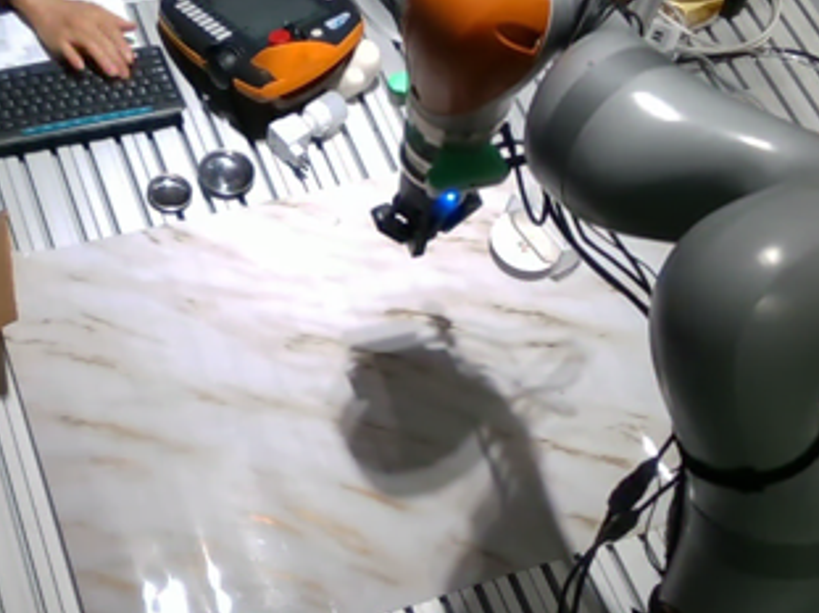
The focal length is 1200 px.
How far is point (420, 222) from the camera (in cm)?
131.0
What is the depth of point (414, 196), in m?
1.25
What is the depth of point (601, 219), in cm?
91.8
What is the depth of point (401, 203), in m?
1.28
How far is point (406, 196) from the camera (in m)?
1.26
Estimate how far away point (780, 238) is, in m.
0.76
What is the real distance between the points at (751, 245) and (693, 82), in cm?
18.2
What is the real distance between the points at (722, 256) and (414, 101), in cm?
43.6
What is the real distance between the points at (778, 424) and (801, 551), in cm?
12.4
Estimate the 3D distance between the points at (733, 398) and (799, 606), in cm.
20.8
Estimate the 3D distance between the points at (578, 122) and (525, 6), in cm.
16.0
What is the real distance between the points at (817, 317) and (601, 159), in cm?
20.9
